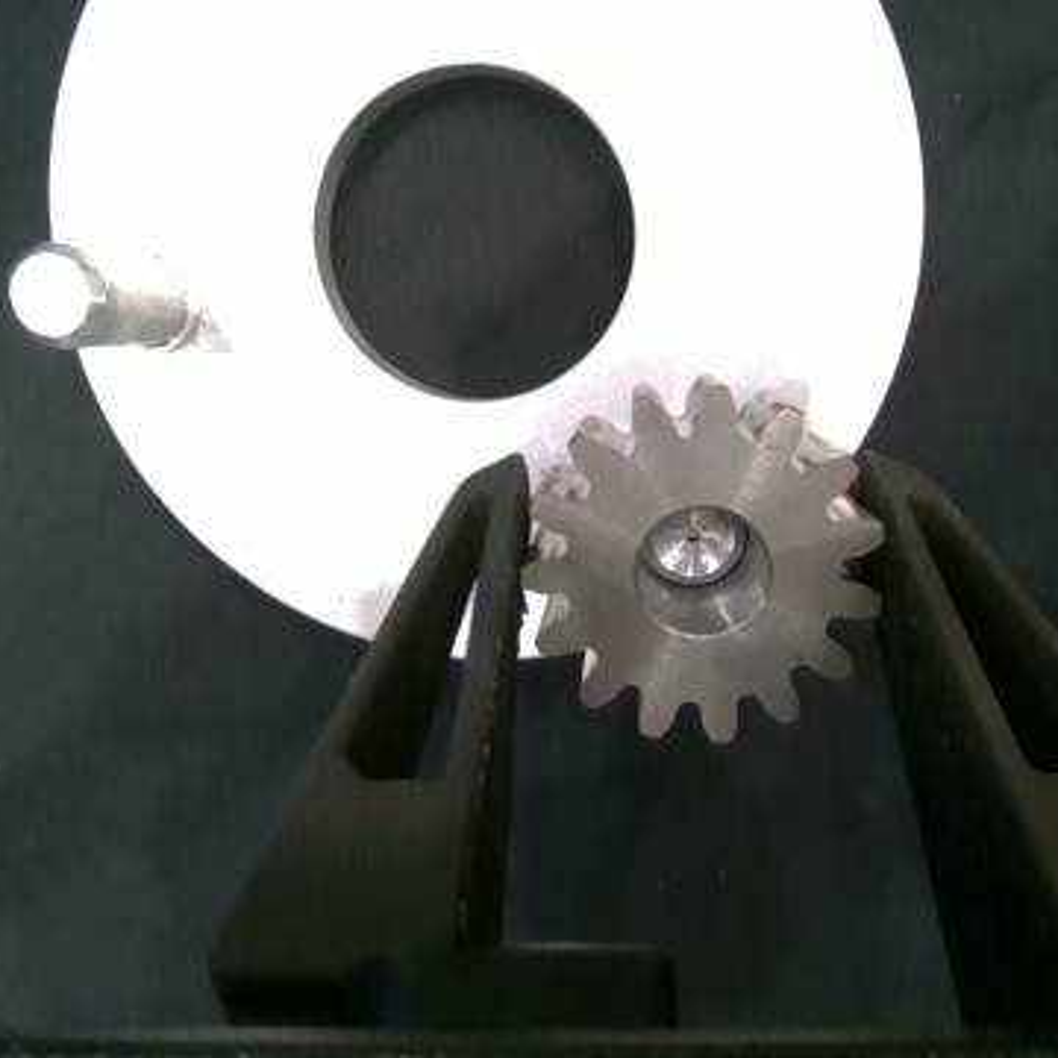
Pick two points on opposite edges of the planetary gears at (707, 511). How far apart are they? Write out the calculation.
True span ~ 3.7 cm
Edges: (691, 704), (718, 384)
Span in the image = sqrt((718 - 691)**2 + (704 - 384)**2) = 321 px
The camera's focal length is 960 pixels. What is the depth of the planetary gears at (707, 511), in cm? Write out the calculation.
Distance from the camera = focal length * true span / span in the image = 960 * 3.7 / 321 = 11.1 cm
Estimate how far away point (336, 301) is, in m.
0.158
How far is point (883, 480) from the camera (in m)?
0.110
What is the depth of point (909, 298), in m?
0.148
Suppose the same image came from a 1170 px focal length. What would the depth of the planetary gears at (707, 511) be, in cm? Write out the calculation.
Distance from the camera = focal length * true span / span in the image = 1170 * 3.7 / 321 = 13.5 cm
